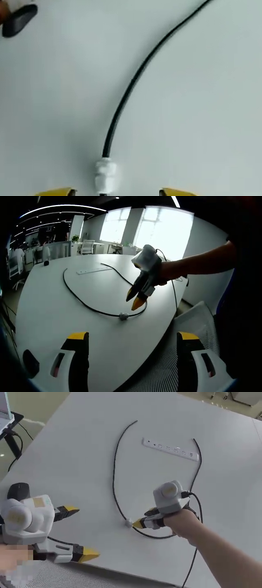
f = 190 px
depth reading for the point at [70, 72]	23.5 cm.
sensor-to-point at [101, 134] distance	18.6 cm.
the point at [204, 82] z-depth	19.7 cm.
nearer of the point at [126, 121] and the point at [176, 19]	The point at [126, 121].
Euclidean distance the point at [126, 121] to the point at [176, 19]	17.3 cm.
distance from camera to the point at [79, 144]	18.3 cm.
